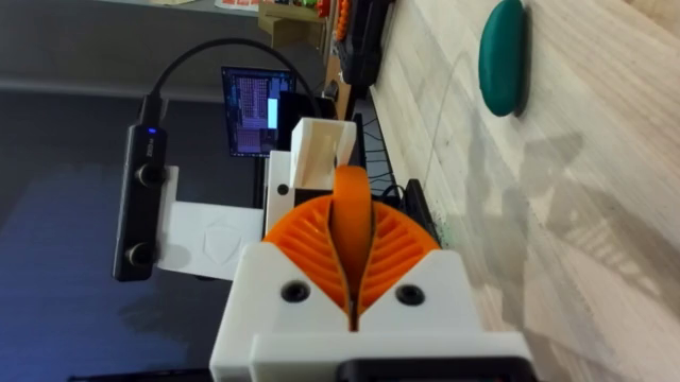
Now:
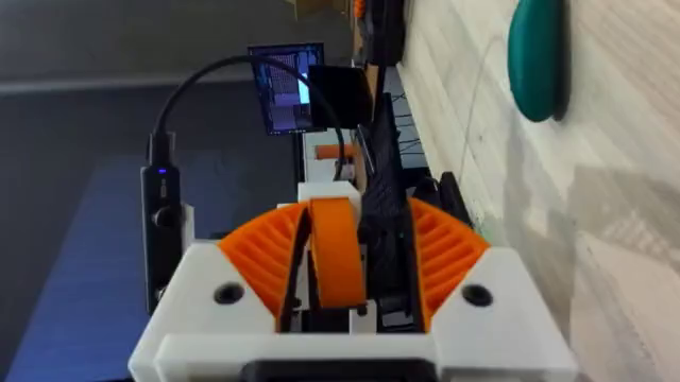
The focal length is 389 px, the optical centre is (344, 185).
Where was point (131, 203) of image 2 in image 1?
[73, 212]
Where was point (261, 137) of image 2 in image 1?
[223, 159]
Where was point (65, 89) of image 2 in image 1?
[17, 88]
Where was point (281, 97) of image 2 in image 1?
[248, 120]
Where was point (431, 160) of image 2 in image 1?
[398, 171]
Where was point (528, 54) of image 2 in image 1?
[497, 54]
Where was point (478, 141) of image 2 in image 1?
[445, 146]
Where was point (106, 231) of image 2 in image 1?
[40, 240]
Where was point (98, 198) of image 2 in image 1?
[36, 204]
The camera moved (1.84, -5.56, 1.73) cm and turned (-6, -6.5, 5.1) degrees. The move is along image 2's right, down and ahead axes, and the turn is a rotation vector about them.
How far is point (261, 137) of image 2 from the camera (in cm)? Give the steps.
Match in image 1: (223, 159)
Lens distortion: small
Corrected for the turn = (223, 159) rotated by (6, 6.5, -5.1) degrees = (265, 128)
Disparity in y = 128 - 137 = -9 px, too small to triangulate
Estimated depth ≈ 217.8 cm
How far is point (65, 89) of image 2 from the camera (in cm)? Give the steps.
Match in image 1: (17, 88)
Lens distortion: small
Corrected for the turn = (17, 88) rotated by (6, 6.5, -5.1) degrees = (70, 80)
Disparity in y = 80 - 89 = -9 px, too small to triangulate
Estimated depth ≈ 215.5 cm
